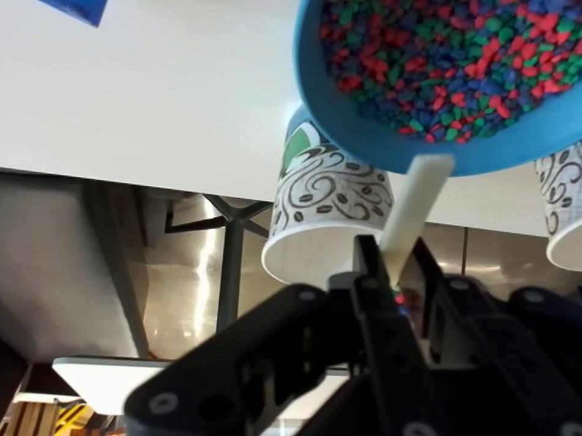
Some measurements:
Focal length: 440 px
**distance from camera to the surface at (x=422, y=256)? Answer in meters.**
about 0.148 m

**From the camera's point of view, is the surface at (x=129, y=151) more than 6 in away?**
yes

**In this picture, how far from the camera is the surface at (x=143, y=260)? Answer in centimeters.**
about 219.5 cm

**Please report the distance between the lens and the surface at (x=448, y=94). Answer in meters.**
about 0.252 m

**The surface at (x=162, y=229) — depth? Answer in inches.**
about 77.4 in

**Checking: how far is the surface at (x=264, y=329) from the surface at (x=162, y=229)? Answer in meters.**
about 1.941 m

